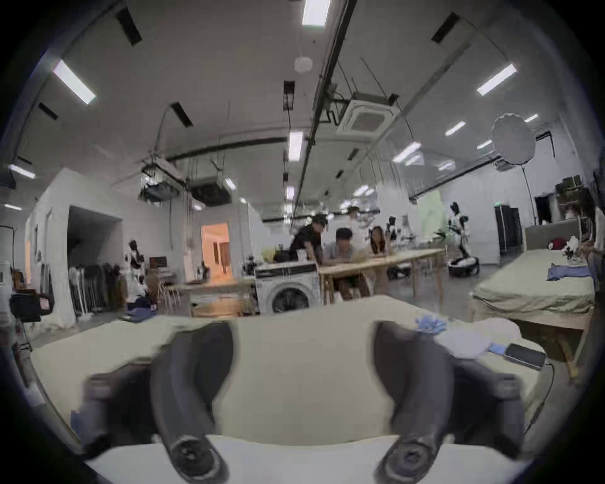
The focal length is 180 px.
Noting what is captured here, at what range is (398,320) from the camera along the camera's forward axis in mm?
718

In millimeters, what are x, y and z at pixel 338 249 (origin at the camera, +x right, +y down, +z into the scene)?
(504, 104, 2443)

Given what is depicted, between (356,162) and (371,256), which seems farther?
(356,162)

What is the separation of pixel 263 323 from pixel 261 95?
5.512 meters

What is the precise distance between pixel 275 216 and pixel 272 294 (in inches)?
323.11

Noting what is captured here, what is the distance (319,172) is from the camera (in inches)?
382.82

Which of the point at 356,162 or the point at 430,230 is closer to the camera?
the point at 430,230

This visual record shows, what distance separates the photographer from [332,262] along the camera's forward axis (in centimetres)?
226.9

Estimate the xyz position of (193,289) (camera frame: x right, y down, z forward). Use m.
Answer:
(-1.087, 0.470, 1.536)

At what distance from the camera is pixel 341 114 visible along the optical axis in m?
2.936

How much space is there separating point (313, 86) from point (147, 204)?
20.618 feet

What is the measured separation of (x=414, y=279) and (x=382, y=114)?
3.034 meters

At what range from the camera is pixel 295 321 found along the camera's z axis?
94.9cm

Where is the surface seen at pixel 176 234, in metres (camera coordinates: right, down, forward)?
(-4.535, -0.285, 5.421)

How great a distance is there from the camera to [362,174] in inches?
327.18

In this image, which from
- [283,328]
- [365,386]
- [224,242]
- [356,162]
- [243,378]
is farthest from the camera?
[356,162]

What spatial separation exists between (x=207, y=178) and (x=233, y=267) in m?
3.302

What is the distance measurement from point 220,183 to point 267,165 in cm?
328.6

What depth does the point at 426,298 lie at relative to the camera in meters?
2.282

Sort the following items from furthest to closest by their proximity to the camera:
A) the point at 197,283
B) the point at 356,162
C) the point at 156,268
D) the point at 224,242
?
the point at 356,162 > the point at 224,242 > the point at 156,268 > the point at 197,283

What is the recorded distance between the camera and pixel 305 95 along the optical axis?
4.106 meters

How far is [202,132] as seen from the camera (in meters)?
4.796

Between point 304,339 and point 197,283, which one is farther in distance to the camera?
point 197,283
